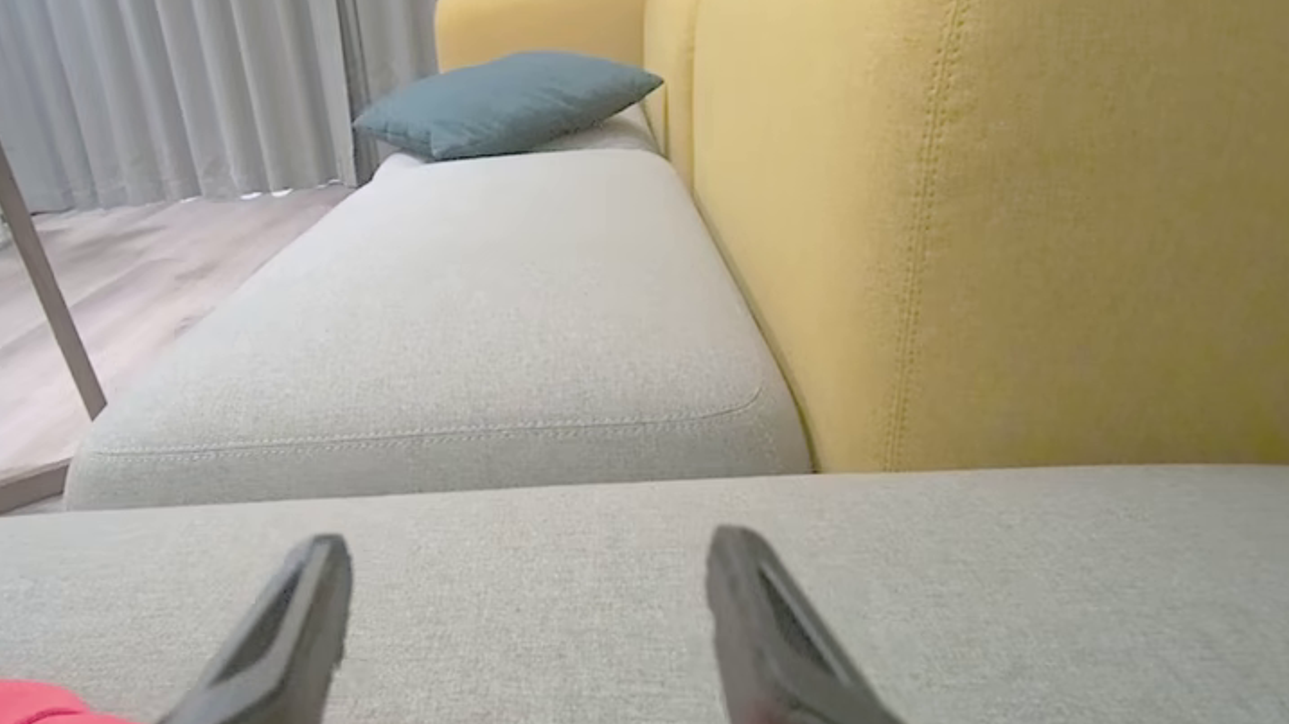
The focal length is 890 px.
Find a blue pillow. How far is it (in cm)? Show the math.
Location: (486, 108)
Opposite edges: (384, 139), (638, 69)
Size in the image = sqrt((638 - 384)^2 + (139 - 69)^2) = 263 px
Real size ≈ 51.0 cm
Distance from the camera = focal length * real size / size in the image = 890 * 51.0 / 263 = 172.6 cm
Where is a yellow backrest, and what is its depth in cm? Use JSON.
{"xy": [1084, 69], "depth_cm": 42.8}
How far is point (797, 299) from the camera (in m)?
0.68
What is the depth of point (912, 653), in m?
0.30
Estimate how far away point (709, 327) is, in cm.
70.9
